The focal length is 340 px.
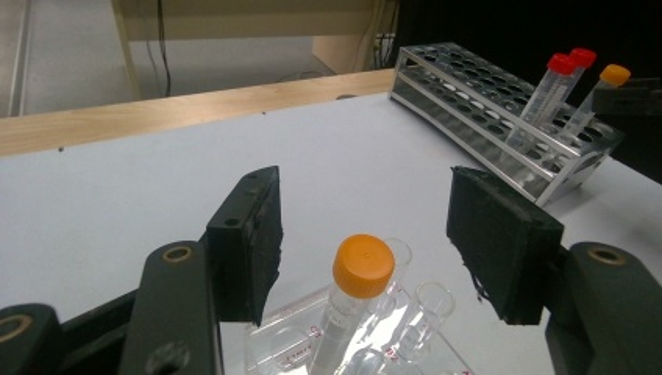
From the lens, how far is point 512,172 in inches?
14.07

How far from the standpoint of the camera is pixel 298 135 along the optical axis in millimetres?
382

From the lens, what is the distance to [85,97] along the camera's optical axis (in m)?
1.551

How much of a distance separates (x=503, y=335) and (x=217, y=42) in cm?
248.5

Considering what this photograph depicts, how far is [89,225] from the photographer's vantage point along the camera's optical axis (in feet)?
0.824

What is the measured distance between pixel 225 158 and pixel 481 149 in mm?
278

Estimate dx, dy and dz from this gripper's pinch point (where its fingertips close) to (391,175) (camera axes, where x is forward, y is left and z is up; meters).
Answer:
(0.242, -0.053, 0.015)

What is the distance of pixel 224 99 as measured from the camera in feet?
1.482

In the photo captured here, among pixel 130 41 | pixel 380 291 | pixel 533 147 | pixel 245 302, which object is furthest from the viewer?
pixel 130 41

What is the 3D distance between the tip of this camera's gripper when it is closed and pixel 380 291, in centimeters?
3.6

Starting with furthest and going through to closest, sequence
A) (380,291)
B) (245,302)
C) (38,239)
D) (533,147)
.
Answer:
1. (533,147)
2. (38,239)
3. (380,291)
4. (245,302)

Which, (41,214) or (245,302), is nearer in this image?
(245,302)

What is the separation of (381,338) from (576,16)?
114.8cm

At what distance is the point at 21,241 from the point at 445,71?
42.5 centimetres

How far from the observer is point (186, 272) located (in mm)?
64

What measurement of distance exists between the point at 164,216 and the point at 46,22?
2.630m

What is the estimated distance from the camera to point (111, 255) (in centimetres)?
23.6

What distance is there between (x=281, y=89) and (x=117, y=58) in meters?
1.870

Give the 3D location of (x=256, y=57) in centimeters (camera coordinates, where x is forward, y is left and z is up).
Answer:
(222.1, 48.6, 85.9)

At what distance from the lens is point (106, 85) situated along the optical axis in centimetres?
166.1

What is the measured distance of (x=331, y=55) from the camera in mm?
2208

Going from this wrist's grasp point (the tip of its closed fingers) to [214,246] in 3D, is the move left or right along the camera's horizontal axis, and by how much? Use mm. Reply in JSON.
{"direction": "left", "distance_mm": 35}

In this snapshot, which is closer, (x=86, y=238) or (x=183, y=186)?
(x=86, y=238)

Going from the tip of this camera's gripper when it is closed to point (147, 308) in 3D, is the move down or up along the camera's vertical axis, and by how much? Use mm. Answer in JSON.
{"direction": "down", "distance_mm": 18}

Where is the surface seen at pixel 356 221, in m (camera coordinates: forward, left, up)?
(0.298, -0.023, -0.029)

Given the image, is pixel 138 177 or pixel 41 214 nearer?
pixel 41 214

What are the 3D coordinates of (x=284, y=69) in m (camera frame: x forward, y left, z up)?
(2.143, 0.291, 0.748)
